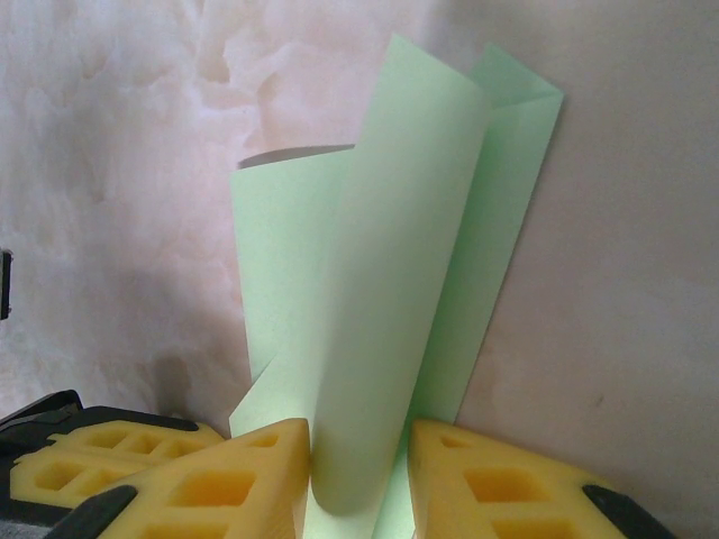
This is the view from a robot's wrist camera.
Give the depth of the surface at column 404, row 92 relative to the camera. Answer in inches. 3.0 inches.
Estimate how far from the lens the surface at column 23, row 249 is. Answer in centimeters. 23.7 centimeters.
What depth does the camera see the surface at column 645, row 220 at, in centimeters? 6.3 centimeters.
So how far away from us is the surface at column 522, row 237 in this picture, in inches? 2.9 inches.
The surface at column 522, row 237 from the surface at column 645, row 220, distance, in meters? 0.018 meters.
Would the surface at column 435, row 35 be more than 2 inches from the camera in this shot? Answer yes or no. Yes.
